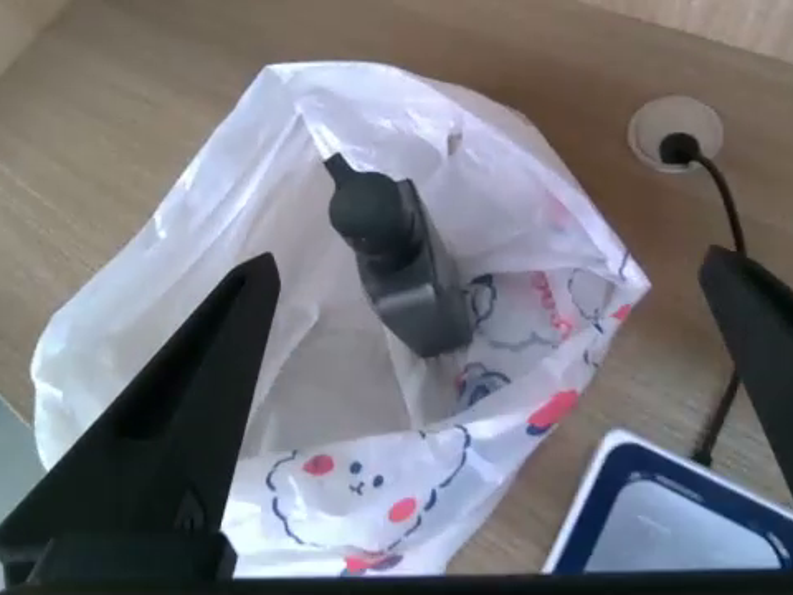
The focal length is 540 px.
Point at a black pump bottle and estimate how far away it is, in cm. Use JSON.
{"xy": [398, 271], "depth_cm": 24.3}
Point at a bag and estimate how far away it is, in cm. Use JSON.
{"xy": [331, 480], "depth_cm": 23.6}
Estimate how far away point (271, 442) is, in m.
0.319
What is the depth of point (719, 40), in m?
0.363
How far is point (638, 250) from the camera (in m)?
0.329
